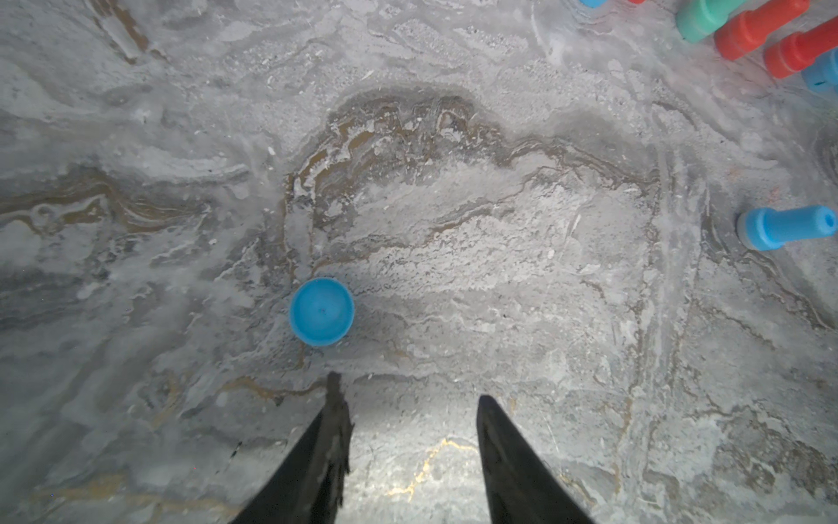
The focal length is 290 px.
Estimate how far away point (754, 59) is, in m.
0.227
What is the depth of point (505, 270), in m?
0.154
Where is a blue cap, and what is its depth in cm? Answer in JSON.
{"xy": [321, 311], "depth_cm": 12.5}
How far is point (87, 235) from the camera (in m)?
0.114
